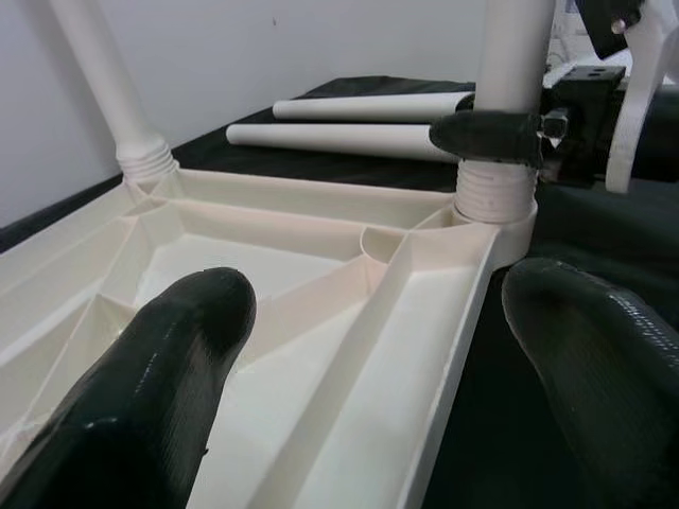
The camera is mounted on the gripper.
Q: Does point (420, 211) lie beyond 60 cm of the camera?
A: No
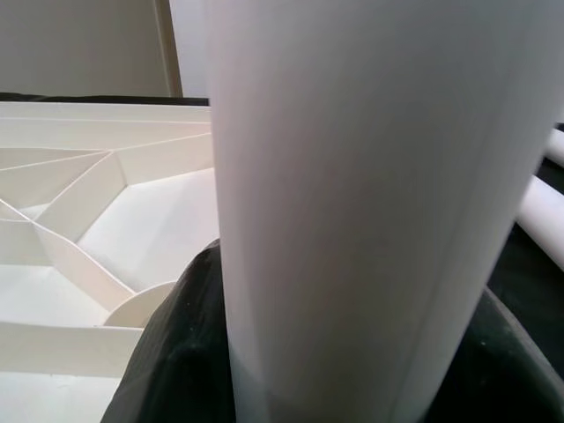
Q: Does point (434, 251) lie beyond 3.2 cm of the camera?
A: Yes
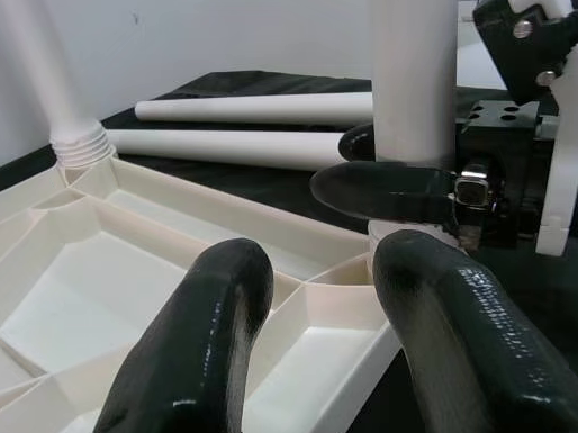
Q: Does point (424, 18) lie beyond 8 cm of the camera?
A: Yes
